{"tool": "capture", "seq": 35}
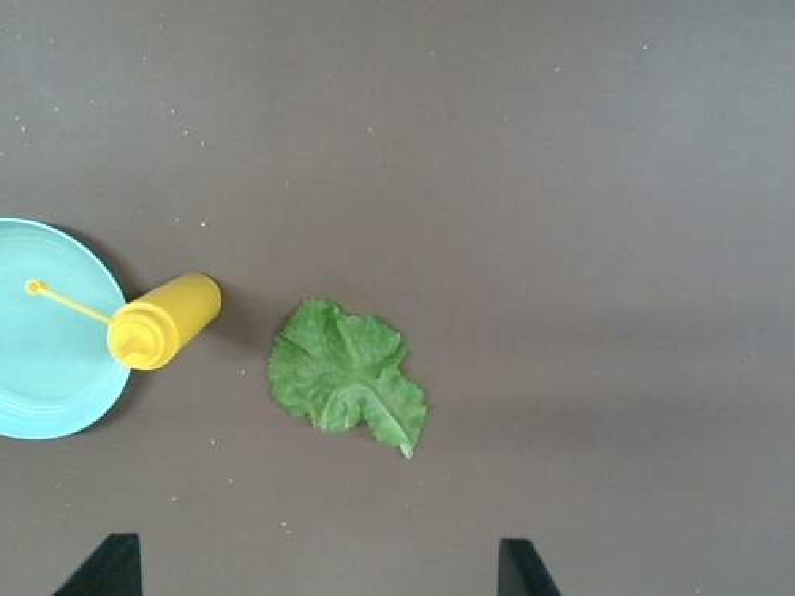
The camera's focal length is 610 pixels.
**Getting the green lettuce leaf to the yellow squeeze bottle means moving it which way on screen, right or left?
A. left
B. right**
A

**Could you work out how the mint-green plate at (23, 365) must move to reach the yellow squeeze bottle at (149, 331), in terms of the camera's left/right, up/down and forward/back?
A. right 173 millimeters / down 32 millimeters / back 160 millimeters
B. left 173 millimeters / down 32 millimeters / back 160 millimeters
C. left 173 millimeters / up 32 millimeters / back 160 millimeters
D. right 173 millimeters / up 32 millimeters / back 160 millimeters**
D

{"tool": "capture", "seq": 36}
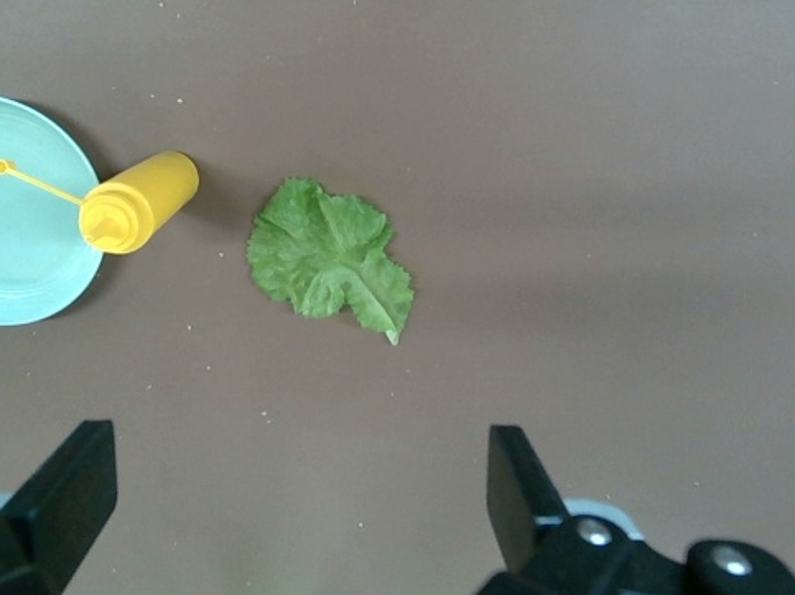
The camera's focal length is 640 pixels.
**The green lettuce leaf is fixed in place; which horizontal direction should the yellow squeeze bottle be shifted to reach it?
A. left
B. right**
B

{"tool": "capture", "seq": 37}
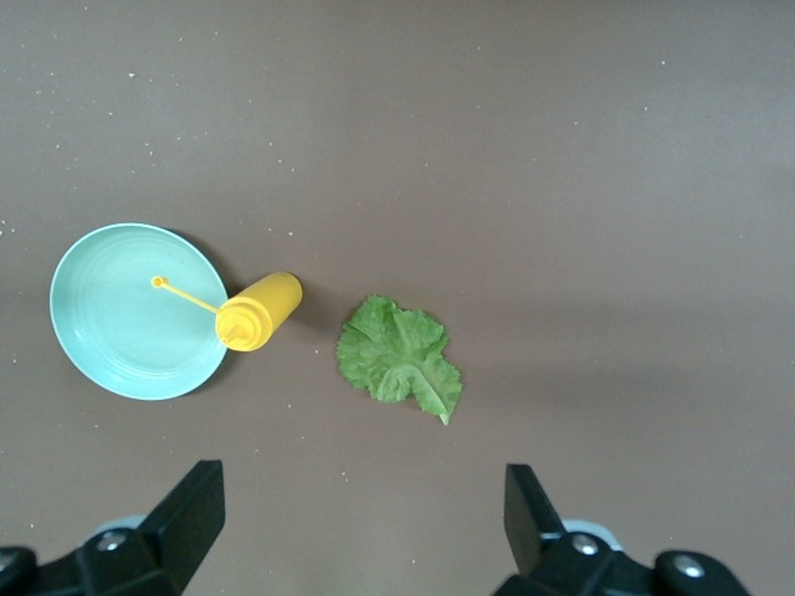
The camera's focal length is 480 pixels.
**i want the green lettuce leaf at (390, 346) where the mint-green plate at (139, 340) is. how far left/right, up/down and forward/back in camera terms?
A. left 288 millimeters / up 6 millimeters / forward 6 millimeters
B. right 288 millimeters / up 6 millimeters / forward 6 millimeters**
A

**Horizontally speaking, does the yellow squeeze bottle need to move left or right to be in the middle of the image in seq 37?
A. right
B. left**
A

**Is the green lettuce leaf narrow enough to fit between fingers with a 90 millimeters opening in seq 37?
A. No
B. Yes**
A

